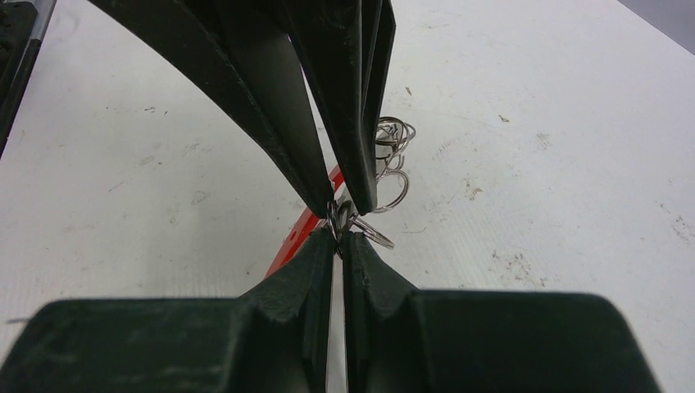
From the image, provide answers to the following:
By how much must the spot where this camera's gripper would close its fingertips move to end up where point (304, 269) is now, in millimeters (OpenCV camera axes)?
(-8, 2, -51)

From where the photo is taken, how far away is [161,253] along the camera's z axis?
23.4cm

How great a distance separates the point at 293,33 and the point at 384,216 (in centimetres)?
18.4

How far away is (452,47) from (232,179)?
0.285 meters

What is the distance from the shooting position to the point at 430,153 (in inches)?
11.76

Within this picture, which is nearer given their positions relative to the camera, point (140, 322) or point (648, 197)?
point (140, 322)

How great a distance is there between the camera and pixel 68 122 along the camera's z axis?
29.9 centimetres

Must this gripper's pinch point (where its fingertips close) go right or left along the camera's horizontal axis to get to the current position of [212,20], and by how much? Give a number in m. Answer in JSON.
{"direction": "left", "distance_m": 0.029}

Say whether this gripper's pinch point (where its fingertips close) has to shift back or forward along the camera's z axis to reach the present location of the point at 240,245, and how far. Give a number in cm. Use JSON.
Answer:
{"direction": "forward", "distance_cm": 9.1}

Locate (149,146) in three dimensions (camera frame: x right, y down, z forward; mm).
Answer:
(-159, -41, 288)

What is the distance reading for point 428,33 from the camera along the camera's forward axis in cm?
40.9

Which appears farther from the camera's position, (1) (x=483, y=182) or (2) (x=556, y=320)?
(1) (x=483, y=182)

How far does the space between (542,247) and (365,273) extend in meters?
0.206

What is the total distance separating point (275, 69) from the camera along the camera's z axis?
0.335ft

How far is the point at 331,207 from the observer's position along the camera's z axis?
14.2 centimetres

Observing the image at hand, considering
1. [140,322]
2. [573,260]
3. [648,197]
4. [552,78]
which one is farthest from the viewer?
[552,78]

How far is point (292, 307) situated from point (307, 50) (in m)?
0.064

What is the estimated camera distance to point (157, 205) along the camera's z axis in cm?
25.6

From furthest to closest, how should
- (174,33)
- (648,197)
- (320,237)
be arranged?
(648,197), (320,237), (174,33)

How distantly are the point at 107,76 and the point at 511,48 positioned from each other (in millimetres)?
423

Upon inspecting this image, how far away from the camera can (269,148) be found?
11.6cm

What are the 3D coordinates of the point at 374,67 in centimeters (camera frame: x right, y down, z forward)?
(1.2, -4.9, 13.7)

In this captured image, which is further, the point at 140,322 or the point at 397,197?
the point at 397,197

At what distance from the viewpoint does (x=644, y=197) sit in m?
0.282

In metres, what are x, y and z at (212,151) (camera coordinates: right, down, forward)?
(-0.107, -0.036, 0.287)

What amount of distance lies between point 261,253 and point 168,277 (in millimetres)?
60

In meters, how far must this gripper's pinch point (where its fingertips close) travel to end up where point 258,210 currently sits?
0.124
